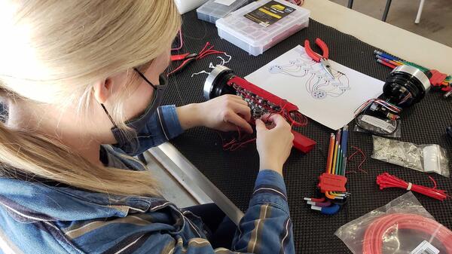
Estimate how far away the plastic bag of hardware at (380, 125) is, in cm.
74.4
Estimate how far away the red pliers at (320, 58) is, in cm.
92.7
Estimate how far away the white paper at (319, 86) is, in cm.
85.3
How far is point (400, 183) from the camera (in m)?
0.638
